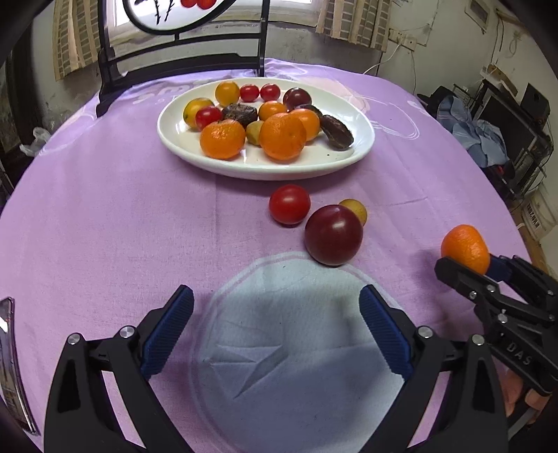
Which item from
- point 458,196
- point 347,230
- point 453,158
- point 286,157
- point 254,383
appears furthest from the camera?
point 453,158

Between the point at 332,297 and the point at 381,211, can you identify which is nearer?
the point at 332,297

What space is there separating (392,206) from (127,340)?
0.762ft

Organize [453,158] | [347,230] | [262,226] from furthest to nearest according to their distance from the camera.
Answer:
[453,158] → [262,226] → [347,230]

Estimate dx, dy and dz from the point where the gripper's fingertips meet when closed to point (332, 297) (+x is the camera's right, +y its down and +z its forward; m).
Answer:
(0.039, 0.012, 0.008)

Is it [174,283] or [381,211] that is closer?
[174,283]

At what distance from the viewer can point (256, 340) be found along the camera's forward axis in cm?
11.9

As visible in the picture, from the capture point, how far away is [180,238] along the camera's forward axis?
15.2 cm

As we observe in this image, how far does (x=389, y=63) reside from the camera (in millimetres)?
769

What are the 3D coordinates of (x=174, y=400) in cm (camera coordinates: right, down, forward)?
(-6.1, 10.5, 8.8)

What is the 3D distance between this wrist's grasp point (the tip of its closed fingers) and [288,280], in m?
0.015

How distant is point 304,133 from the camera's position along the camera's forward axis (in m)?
0.185

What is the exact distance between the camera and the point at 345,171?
8.44 inches

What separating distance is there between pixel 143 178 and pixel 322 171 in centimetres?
17.1

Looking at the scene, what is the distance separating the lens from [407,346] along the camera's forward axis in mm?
62

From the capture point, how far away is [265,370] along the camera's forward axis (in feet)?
0.356

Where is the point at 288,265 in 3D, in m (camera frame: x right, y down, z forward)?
(0.009, 0.025, 0.149)

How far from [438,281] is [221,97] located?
1.105ft

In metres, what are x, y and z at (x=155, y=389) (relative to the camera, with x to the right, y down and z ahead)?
(-0.075, 0.100, 0.090)

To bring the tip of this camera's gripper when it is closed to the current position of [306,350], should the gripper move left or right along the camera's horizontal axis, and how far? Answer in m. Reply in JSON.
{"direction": "right", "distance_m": 0.019}

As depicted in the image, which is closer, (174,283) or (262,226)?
(174,283)

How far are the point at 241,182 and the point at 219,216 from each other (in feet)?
0.134

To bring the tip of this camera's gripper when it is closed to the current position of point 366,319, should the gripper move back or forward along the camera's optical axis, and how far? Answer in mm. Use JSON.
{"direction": "back", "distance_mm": 29}

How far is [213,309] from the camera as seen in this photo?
12.7 cm

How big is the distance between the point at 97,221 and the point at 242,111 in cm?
19.0

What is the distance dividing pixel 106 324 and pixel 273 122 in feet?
0.695

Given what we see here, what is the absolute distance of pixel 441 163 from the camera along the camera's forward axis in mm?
255
